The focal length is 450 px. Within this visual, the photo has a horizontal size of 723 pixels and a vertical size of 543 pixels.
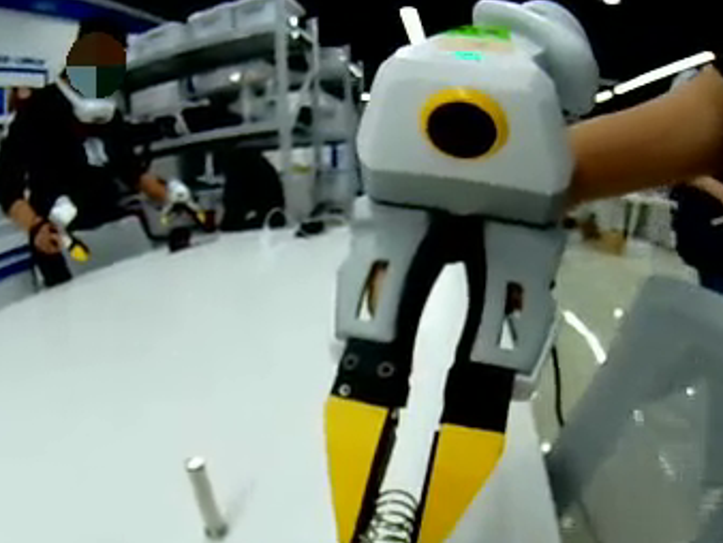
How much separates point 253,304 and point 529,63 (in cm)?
68.7

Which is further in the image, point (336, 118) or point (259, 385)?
point (336, 118)

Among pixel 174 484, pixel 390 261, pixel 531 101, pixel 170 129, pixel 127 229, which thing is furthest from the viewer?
pixel 170 129

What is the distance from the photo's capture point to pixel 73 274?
1.258 meters

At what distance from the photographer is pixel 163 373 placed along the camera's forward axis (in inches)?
19.71

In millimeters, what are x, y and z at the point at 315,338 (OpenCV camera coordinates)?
(-60, 87, 587)

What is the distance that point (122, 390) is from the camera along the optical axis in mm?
456

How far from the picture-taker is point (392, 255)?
16.9 centimetres

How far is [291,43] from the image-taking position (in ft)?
7.666

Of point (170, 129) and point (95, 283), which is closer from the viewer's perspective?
point (95, 283)

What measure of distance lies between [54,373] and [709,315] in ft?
2.327

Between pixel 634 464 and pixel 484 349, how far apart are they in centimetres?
19.1

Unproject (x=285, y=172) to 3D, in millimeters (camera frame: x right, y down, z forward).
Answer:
(-369, -496, 2183)

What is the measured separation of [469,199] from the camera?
0.530 feet

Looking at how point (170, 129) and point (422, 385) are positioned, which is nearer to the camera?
point (422, 385)

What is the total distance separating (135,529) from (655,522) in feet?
1.108

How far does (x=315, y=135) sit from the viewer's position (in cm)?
268.9

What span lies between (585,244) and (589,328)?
106.60 inches

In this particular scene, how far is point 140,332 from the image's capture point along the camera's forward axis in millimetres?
650

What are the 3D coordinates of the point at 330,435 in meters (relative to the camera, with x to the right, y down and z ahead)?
(-0.010, 0.051, 0.135)

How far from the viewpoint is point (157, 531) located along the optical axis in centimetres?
24.6

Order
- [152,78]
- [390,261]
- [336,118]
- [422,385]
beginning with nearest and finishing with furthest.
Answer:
[390,261] → [422,385] → [152,78] → [336,118]

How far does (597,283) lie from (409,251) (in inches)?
157.54
